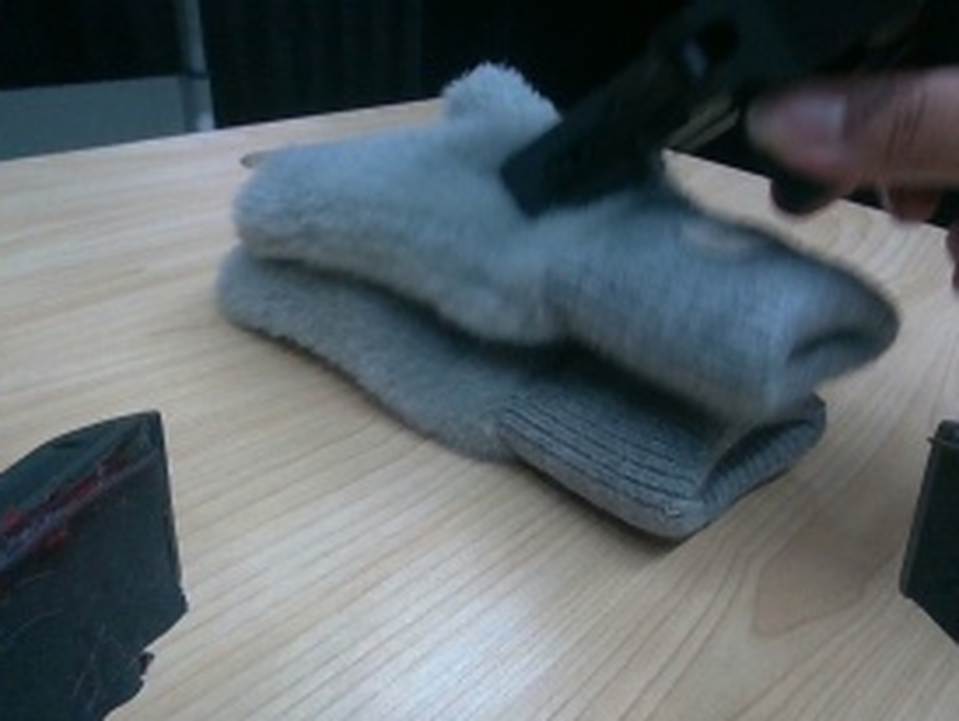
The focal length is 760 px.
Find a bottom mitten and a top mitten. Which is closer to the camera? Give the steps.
Bottom mitten: at (463, 376), depth ≈ 23.6 cm
Top mitten: at (603, 264), depth ≈ 19.6 cm
Compare the depths: 19.6 < 23.6
Closer: top mitten
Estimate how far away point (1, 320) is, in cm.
28.7
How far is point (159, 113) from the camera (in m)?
1.246
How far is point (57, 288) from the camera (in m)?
0.310
